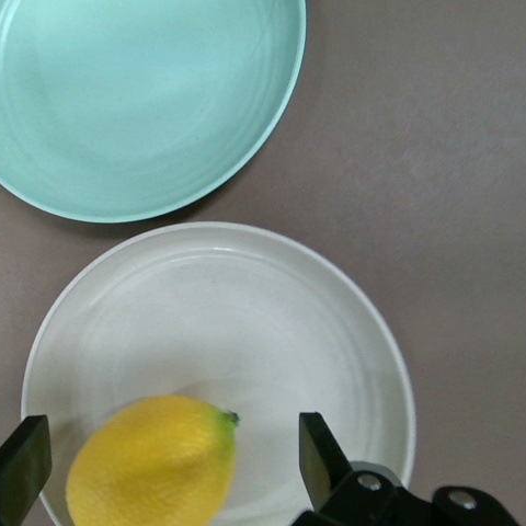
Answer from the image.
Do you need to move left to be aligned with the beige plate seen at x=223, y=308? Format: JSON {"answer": false}
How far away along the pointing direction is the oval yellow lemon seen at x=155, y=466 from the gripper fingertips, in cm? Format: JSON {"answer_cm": 0.8}
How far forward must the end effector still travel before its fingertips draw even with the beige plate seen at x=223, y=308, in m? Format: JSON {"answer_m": 0.067}
